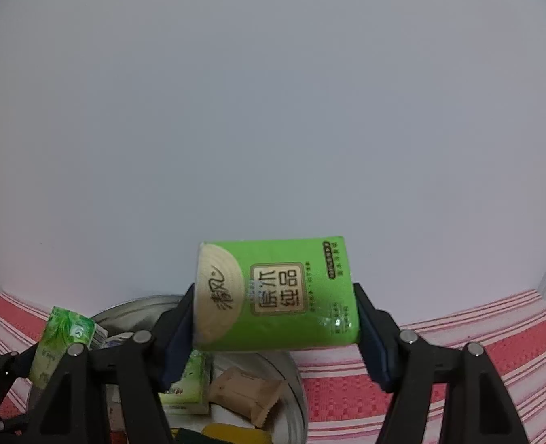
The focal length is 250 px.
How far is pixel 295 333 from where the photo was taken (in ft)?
0.286

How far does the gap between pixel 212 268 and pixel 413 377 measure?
0.274ft

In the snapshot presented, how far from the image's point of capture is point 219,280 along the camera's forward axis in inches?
3.77

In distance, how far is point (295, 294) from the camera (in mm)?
93

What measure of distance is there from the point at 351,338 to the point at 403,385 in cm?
3.5

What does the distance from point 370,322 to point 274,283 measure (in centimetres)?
4.1

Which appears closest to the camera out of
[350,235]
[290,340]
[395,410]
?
[395,410]

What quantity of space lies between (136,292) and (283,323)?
31.6 centimetres

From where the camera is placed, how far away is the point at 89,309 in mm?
342

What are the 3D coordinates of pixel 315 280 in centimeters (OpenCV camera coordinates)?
(1.7, 2.3, 9.6)

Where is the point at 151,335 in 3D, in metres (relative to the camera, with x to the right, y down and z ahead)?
(-0.043, 0.040, 0.074)

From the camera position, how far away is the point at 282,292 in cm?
9.4

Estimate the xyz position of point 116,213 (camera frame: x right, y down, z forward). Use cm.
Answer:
(-19.6, -1.1, 26.7)

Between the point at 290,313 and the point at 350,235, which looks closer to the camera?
the point at 290,313

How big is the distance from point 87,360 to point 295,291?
84mm

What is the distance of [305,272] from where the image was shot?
9.7 cm

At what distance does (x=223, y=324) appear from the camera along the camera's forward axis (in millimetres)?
89

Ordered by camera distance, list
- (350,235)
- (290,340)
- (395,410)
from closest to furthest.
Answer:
(395,410) → (290,340) → (350,235)

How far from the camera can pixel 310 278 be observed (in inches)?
3.78

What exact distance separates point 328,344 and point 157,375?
6.3 centimetres

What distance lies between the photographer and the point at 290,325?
88mm

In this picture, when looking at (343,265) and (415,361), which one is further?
(343,265)
